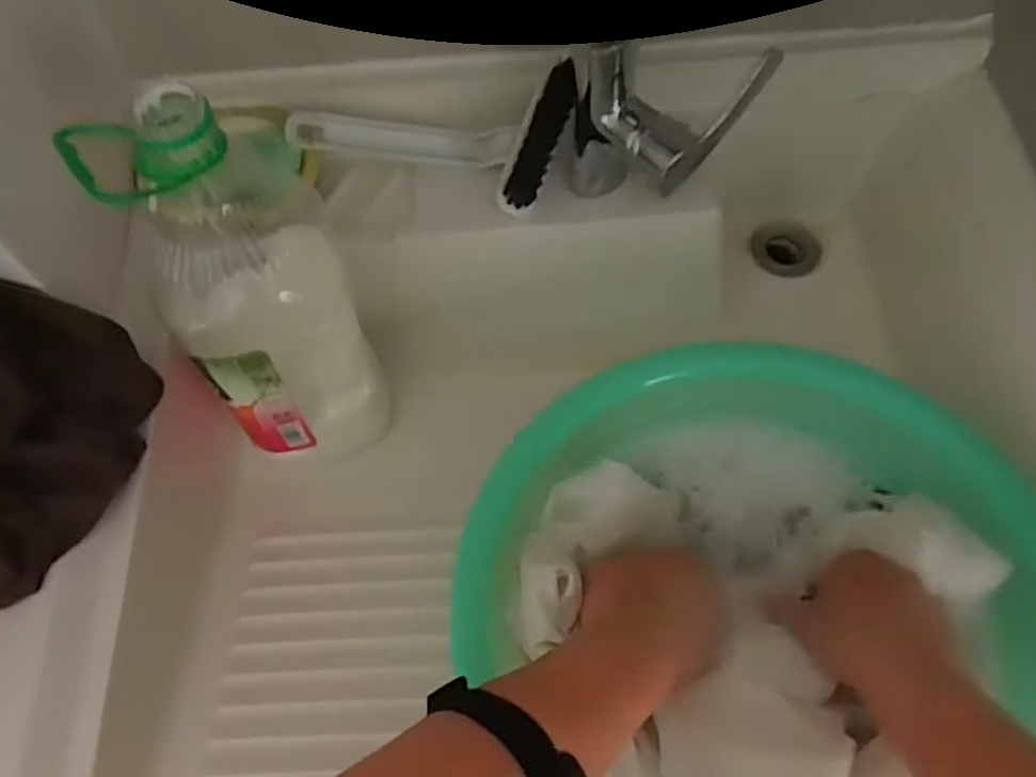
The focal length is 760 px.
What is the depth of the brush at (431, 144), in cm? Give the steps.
Edge pixels: (286, 139), (578, 78)
Actual size across the view ≈ 22.2 cm
Size in the image = sqrt((578 - 286)^2 + (139 - 78)^2) = 298 px
Depth = focal length * actual size / size in the image = 760 * 22.2 / 298 = 56.6 cm
